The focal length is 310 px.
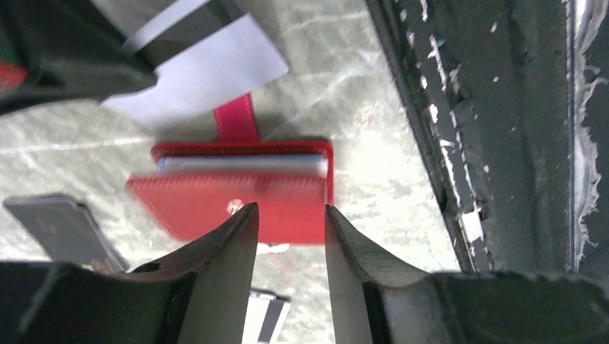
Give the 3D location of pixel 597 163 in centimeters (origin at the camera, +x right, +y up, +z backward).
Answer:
(15.7, 0.5, -16.3)

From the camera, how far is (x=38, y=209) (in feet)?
0.709

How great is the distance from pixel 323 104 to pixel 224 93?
0.162 feet

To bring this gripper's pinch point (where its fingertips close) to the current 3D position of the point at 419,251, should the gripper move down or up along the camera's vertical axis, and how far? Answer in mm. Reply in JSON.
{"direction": "down", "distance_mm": 39}

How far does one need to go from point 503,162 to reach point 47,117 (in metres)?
0.258

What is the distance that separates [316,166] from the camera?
0.526 feet

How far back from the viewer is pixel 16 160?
195mm

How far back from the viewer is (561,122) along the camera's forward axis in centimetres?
15.5

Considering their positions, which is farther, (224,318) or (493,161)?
(493,161)

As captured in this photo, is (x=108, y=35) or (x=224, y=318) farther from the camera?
(x=108, y=35)

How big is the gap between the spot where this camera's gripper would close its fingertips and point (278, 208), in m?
0.019

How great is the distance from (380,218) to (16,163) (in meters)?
0.238

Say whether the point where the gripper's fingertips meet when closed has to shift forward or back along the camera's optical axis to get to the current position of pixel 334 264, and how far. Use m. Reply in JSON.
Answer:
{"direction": "back", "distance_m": 0.050}

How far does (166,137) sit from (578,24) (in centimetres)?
20.3

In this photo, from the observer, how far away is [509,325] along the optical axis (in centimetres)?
3.0

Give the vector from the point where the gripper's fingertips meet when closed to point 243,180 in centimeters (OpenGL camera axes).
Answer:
(-2.5, 1.4, -0.8)

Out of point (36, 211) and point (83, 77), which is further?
point (36, 211)

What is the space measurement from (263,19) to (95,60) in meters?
0.071

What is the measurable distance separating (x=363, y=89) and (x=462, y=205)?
0.102 m

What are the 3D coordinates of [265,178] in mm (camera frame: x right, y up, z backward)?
(-19, -2, -157)

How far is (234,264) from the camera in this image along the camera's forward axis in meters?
0.097

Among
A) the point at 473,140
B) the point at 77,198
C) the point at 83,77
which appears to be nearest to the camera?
the point at 83,77

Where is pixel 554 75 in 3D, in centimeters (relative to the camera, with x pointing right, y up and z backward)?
(11.5, 4.5, -14.1)

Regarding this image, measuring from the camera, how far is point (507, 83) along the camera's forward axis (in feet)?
0.475

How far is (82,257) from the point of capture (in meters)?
0.248

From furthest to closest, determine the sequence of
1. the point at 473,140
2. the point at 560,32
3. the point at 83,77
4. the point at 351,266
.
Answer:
the point at 473,140, the point at 560,32, the point at 83,77, the point at 351,266

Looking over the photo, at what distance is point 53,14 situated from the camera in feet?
0.251
